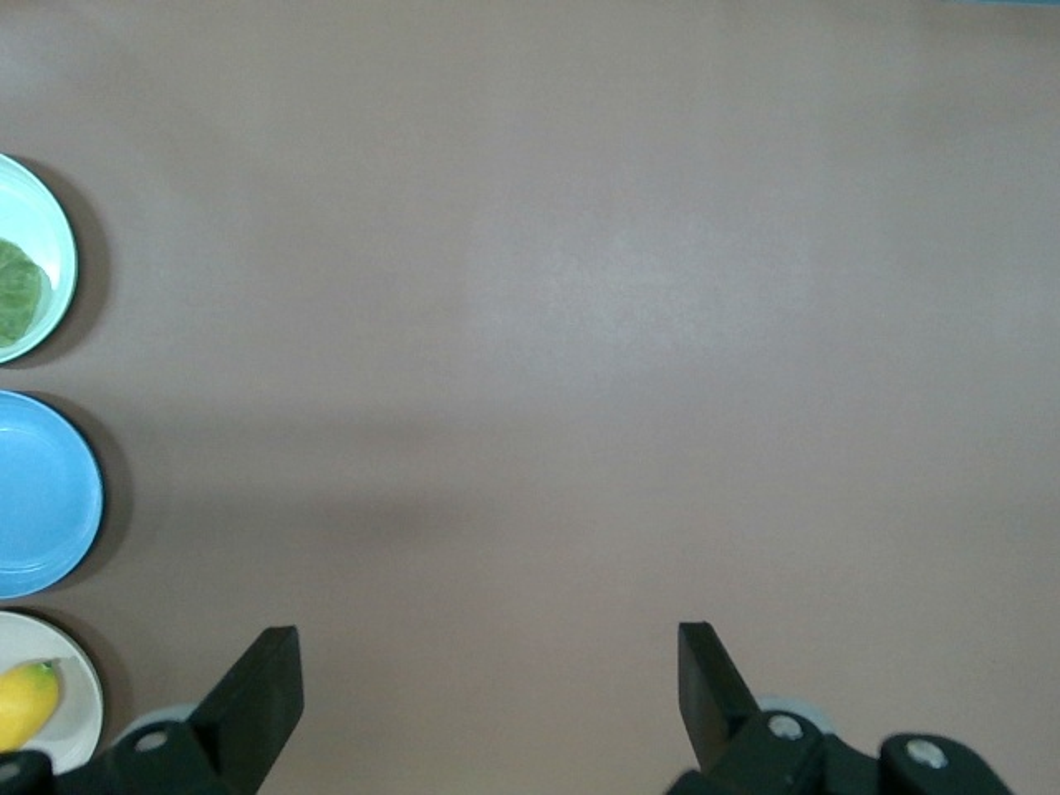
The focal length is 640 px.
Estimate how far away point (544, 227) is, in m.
0.611
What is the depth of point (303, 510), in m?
0.628
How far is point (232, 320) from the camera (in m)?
0.610
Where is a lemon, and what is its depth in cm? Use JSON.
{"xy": [27, 686], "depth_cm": 59.2}
